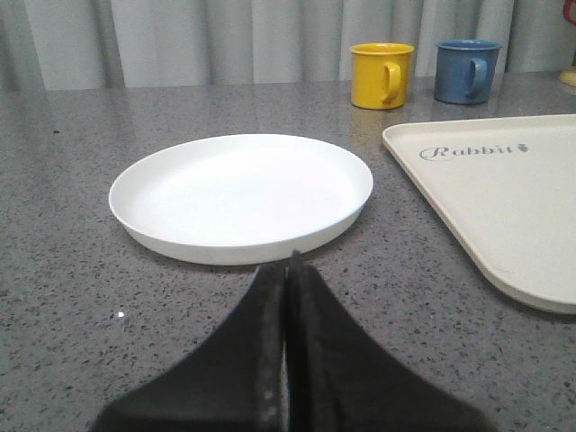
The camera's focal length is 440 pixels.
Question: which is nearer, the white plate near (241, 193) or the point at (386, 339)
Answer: The point at (386, 339).

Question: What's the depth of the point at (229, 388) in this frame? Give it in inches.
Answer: 2.5 inches.

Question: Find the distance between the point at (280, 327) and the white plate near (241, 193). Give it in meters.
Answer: 0.257 meters.

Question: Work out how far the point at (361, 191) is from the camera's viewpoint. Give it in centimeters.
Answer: 31.0 centimeters.

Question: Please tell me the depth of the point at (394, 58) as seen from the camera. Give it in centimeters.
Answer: 51.6 centimeters.

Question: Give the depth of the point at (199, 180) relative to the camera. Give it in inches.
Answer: 14.5 inches.

